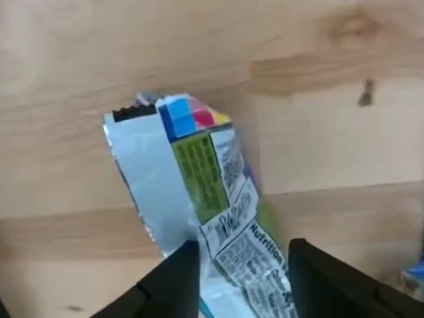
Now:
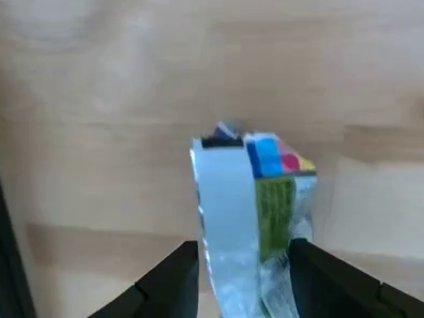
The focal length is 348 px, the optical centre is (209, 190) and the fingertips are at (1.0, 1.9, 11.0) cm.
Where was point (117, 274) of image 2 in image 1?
[77, 256]
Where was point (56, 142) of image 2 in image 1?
out of view
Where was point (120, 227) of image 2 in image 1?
[64, 209]
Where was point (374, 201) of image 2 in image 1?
[298, 136]
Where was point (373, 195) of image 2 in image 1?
[294, 129]
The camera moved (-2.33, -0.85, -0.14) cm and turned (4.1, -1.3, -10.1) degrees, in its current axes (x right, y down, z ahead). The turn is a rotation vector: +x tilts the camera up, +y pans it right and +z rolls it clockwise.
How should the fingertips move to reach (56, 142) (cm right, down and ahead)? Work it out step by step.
Match in image 1: out of view, so can't triangulate
Estimated depth ≈ 14.4 cm
Right of the camera = (x − centre x) × depth ÷ focal length = (56 − 209) × 14.4 ÷ 348 = -6.3 cm
Down from the camera = (y − centre y) × depth ÷ focal length = (142 − 190) × 14.4 ÷ 348 = -2.0 cm
Offset = (right, down, depth) − fingertips = (-6.3, -2.0, 14.4) − (1.0, 1.9, 11.0) = (-7.3, -3.9, 3.4) cm
If I closed now, would that point be between the fingertips? no
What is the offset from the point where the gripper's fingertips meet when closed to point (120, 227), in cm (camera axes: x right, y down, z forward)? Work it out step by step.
Match in image 1: (64, 209)
Lens distortion: small
With the camera's turn undone = (64, 209) rotated by (-4.1, 1.3, 10.1) degrees = (69, 209)
Disparity in x = 69 − 120 = -51 px
Pixels from centre = 69 − 209 = -140 px
Depth = (focal length × move right − pixels from centre × move ahead) ÷ disparity = (348 × (-2.33) − (-140) × (-0.14)) ÷ (-51) = (-810.84 − 19.6) ÷ (-51) = -830.44 ÷ (-51) = 16.3 cm
Right of the camera = (x − centre x) × depth ÷ focal length = (120 − 209) × 16.3 ÷ 348 = -4.2 cm
Down from the camera = (y − centre y) × depth ÷ focal length = (227 − 190) × 16.3 ÷ 348 = 1.7 cm
Offset = (right, down, depth) − fingertips = (-4.2, 1.7, 16.3) − (1.0, 1.9, 11.0) = (-5.2, -0.2, 5.3) cm
If I closed now, would that point be between the fingertips? no
